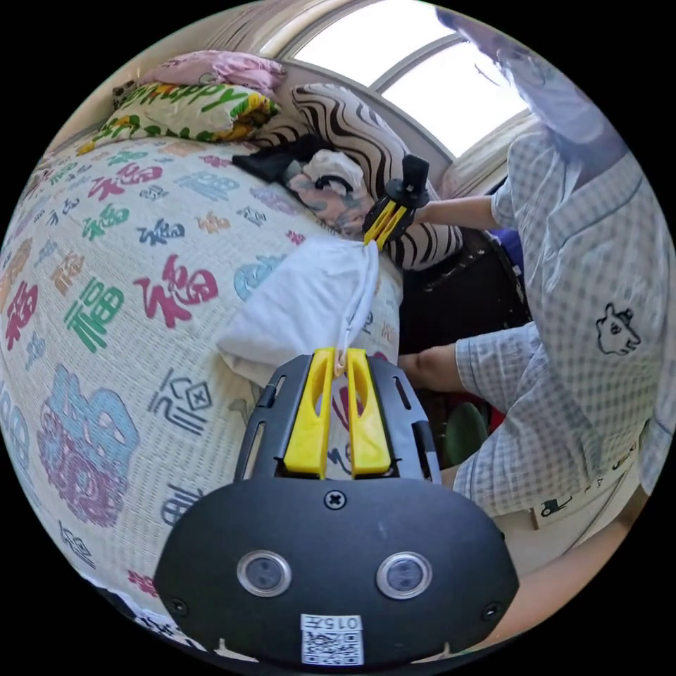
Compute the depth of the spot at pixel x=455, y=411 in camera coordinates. Roughly 61.7 cm.
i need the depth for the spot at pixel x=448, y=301 Roughly 80.1 cm.
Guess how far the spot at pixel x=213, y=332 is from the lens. Roughly 24.3 cm.
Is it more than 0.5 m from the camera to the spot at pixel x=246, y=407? No.
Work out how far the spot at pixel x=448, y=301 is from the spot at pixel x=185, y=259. Roughly 92.2 cm.
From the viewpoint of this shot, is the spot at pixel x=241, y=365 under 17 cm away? No.
